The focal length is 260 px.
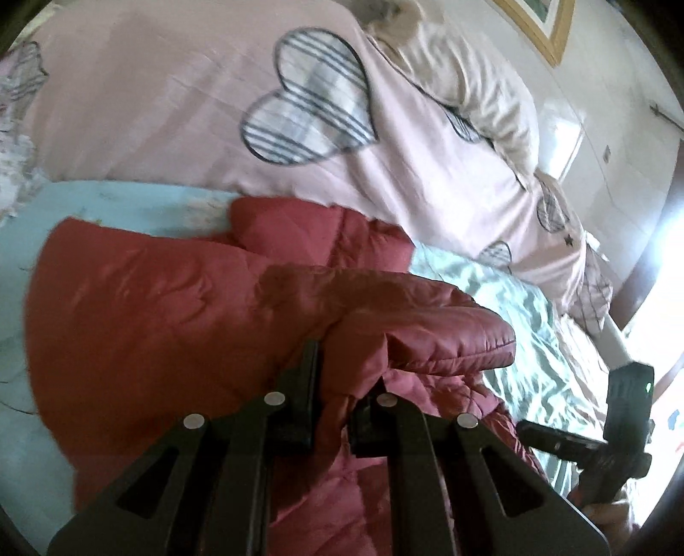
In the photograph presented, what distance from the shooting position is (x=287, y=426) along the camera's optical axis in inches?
2.81

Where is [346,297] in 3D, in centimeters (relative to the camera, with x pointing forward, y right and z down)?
(15.3, 0.9, 1.0)

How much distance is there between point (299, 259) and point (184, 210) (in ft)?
0.572

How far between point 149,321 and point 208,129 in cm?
27.9

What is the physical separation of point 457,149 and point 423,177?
10.6cm

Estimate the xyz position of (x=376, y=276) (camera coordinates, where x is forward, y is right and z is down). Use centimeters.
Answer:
(17.0, 3.0, -0.2)

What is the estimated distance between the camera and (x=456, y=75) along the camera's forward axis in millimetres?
314

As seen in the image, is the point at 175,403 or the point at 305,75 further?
the point at 305,75

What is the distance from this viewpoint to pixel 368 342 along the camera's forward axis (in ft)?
0.305

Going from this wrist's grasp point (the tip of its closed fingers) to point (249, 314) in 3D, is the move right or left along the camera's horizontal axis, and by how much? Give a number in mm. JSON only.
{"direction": "left", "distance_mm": 42}

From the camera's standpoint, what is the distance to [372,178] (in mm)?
392

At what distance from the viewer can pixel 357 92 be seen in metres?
0.294

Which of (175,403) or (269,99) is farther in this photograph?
(269,99)

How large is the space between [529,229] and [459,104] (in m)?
0.444

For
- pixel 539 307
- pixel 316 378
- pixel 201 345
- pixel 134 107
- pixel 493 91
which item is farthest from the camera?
pixel 539 307

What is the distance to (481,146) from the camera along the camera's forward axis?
0.430m

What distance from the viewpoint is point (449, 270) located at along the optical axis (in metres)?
0.497

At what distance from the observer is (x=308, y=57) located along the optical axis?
9.71 inches

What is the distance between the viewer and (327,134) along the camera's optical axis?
0.326 metres

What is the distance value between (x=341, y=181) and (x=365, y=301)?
0.284 metres

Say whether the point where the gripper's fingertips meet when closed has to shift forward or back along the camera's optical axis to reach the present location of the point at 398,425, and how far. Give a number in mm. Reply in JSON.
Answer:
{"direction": "back", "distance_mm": 64}

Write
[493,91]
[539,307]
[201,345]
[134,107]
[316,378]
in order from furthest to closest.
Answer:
[539,307], [493,91], [134,107], [201,345], [316,378]

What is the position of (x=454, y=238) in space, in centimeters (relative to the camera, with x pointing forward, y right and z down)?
(51.6, 26.7, -8.9)

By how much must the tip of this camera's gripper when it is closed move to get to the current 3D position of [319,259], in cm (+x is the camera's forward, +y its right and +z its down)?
(18.7, -1.2, -5.9)

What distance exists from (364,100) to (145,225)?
0.338 meters

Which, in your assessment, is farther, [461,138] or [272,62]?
[461,138]

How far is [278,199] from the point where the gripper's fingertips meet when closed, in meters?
0.222
